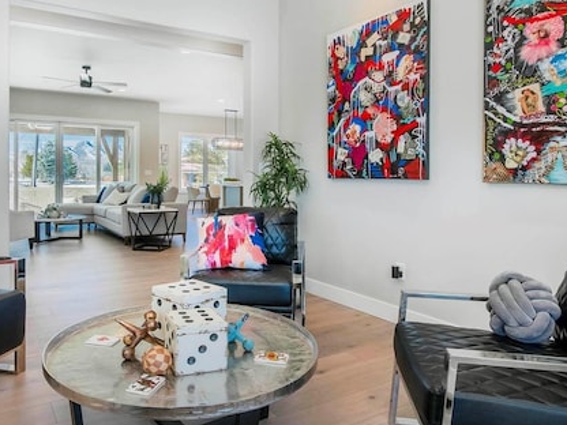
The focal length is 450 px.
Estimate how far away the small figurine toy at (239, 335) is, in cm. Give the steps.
Edge pixels: (244, 313), (250, 352)
Physical size ≈ 15.1 cm
Size in the image = √((250 − 244)² + (352 − 313)²) = 39 px
Depth = focal length × physical size ÷ size in the image = 450 × 15.1 ÷ 39 = 174.2 cm
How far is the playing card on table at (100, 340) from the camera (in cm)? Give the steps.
Edge pixels: (88, 338), (119, 341)
Physical size ≈ 12.7 cm
Size in the image = √((119 − 88)² + (341 − 338)²) = 31 px
Depth = focal length × physical size ÷ size in the image = 450 × 12.7 ÷ 31 = 184.4 cm
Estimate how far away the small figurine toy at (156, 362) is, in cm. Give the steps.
Edge pixels: (140, 360), (172, 360)
Physical size ≈ 10.7 cm
Size in the image = 172 − 140 = 32 px
Depth = focal length × physical size ÷ size in the image = 450 × 10.7 ÷ 32 = 150.5 cm
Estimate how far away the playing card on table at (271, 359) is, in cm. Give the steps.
Edge pixels: (253, 356), (289, 359)
Physical size ≈ 13.1 cm
Size in the image = √((289 − 253)² + (359 − 356)²) = 36 px
Depth = focal length × physical size ÷ size in the image = 450 × 13.1 ÷ 36 = 163.8 cm
